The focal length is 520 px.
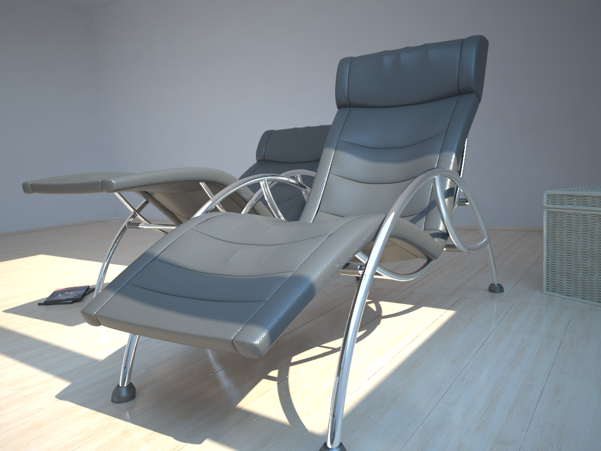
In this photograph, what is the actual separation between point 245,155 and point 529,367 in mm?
4816

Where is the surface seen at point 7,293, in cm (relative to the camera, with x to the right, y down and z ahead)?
(-180, 42, 321)

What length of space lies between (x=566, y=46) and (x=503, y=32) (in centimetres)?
51

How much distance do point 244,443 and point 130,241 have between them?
4.24 metres

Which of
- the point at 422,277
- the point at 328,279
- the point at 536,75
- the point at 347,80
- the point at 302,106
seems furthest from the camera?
the point at 302,106

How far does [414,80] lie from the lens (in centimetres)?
249

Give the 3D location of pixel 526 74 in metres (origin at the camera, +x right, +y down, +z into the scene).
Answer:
(1.91, -1.27, 4.40)

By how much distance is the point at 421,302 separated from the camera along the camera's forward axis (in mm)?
2543

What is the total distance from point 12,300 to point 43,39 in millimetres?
4848

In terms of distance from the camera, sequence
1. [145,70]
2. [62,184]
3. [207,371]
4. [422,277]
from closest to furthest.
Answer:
1. [207,371]
2. [62,184]
3. [422,277]
4. [145,70]

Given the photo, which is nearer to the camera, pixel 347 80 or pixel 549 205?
pixel 549 205

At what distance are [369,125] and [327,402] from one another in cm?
145

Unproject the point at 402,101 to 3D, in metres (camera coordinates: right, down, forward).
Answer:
(0.50, -0.60, 2.54)

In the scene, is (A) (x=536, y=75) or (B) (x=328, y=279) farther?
(A) (x=536, y=75)

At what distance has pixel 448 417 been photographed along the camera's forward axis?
143cm

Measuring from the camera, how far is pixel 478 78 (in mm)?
2344

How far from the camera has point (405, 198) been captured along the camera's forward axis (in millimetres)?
1569

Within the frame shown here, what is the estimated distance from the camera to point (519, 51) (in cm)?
441

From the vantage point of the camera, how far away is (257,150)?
12.2 feet

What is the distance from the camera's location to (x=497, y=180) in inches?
183

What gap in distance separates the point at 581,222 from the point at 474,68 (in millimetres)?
856

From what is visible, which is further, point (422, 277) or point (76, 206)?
point (76, 206)

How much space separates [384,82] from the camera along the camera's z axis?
2.57 metres
